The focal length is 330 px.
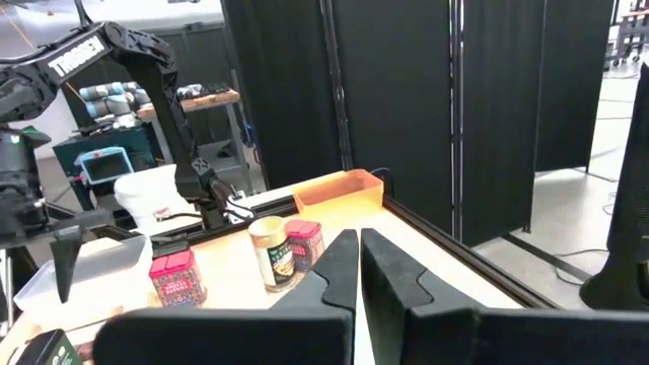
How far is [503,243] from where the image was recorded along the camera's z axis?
1.876m

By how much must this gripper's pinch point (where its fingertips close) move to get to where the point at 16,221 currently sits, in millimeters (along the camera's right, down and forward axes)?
(-349, 22, 247)

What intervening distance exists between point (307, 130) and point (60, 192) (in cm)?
344.5

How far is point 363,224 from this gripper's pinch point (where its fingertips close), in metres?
0.589

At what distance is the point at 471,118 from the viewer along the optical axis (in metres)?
1.545

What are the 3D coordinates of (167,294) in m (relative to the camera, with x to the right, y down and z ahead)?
(-0.246, 0.171, 0.505)

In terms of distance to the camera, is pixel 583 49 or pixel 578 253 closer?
pixel 578 253

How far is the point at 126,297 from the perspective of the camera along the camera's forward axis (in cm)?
56.0

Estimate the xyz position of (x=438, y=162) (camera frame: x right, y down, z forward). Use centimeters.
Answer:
(54.0, -10.3, 158.6)

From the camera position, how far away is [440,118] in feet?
4.940

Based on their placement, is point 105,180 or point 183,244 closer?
point 183,244

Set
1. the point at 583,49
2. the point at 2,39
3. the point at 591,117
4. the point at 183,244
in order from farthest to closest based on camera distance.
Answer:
the point at 2,39 > the point at 591,117 > the point at 583,49 > the point at 183,244

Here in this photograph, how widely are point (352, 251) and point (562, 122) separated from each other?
2841 mm

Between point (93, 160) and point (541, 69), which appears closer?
point (541, 69)

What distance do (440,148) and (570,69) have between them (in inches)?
54.98

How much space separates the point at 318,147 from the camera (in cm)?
152.0

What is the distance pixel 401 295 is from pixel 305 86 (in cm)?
144.8

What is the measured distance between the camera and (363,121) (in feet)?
4.714

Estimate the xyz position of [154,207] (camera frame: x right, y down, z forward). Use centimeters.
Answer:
(-108.0, 14.6, 205.3)

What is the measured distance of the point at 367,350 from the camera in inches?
16.02

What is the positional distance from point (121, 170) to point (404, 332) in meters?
2.735

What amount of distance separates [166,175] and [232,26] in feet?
3.369

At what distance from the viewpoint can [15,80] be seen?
376 mm

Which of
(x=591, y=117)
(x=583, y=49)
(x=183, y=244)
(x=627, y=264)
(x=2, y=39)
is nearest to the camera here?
(x=183, y=244)

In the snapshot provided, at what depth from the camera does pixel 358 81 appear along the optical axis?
1.375 meters

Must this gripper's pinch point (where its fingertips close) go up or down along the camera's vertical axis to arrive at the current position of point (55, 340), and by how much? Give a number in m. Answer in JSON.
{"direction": "down", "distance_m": 0.170}

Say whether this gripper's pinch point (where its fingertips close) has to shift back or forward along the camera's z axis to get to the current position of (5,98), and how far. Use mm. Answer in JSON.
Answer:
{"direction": "forward", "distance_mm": 250}
